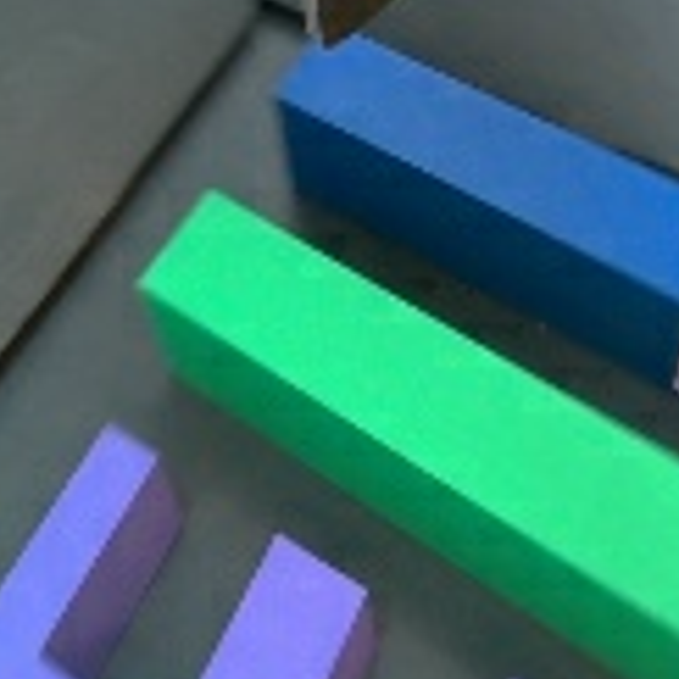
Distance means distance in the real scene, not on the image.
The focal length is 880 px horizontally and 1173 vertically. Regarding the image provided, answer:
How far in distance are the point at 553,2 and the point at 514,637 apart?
19.1cm

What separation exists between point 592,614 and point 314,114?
0.17 metres

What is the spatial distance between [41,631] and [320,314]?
0.340 ft

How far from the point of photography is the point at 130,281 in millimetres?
346

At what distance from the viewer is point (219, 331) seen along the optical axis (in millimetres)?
282

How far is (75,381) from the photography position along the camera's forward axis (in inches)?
12.92

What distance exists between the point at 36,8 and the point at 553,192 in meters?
0.20

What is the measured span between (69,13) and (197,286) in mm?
117

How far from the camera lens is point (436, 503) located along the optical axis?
25.6 cm

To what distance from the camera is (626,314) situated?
0.28m

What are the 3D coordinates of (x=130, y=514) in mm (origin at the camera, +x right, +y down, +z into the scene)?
(-60, 39, 267)

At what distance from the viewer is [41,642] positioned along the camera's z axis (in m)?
0.25

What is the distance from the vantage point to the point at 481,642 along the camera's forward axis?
261mm

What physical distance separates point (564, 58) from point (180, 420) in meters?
0.18

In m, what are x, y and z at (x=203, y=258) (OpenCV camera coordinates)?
(-0.044, -0.020, 0.298)

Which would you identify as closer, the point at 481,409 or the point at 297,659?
the point at 297,659

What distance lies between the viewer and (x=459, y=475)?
24.6 cm

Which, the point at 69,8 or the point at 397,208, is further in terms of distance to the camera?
the point at 69,8

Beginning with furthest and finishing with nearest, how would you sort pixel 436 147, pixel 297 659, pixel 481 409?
1. pixel 436 147
2. pixel 481 409
3. pixel 297 659

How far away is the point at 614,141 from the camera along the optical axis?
335 mm

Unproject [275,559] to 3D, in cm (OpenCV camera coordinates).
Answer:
(-1.7, 4.6, 25.0)

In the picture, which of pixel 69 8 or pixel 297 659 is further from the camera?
pixel 69 8

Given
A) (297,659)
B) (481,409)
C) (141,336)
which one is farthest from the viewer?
(141,336)
